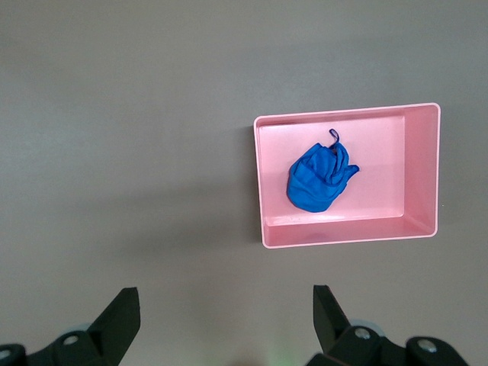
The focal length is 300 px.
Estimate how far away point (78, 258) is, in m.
0.669
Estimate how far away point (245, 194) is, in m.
0.636
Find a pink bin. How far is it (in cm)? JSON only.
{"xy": [386, 202], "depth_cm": 63.1}
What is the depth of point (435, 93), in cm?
59.3
